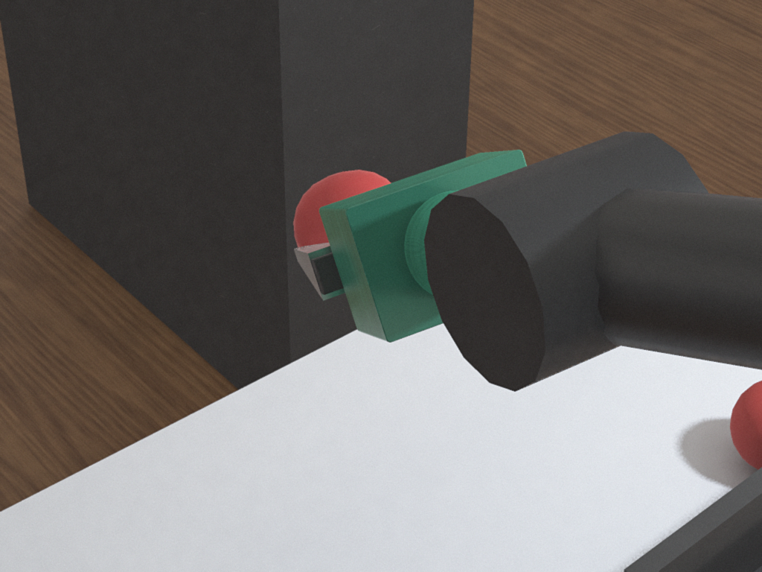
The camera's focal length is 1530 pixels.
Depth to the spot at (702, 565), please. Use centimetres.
Roughly 83.3 centimetres
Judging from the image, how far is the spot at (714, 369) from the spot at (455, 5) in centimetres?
Roughly 96.9 centimetres
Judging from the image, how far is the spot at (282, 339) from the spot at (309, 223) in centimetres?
Roughly 126.6 centimetres
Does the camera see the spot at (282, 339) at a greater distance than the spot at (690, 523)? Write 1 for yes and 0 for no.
1
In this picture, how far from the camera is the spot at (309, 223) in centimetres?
Roughly 77.2 centimetres
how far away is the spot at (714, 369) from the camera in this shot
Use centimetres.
Roughly 104.0 centimetres
